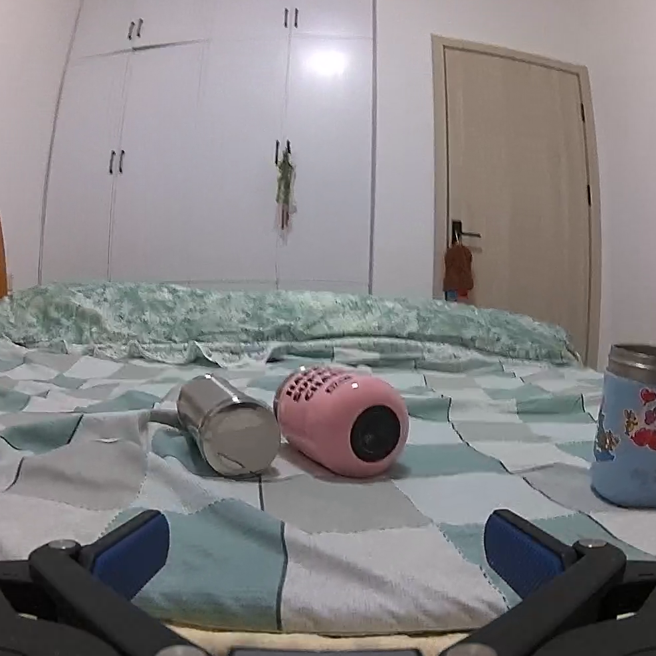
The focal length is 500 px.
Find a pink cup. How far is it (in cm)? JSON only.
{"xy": [344, 424], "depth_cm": 36.2}
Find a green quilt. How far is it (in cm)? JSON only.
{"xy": [231, 318], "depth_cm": 117.6}
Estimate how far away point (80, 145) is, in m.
2.131
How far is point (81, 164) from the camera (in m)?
2.149
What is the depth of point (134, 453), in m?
0.344
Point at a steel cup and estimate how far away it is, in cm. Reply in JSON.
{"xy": [229, 434], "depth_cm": 36.2}
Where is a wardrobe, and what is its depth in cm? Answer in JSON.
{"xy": [211, 148], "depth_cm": 215.5}
